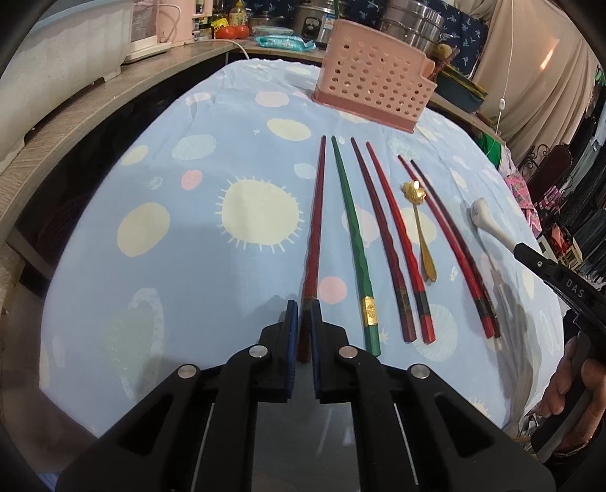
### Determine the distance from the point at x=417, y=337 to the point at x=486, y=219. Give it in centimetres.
17 cm

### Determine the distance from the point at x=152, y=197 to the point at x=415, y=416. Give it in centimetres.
21 cm

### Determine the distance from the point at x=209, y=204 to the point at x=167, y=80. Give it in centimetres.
34 cm

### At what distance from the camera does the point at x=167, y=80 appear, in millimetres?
285 mm

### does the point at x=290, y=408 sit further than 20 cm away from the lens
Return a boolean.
false

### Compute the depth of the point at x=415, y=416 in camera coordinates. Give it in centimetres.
5 cm

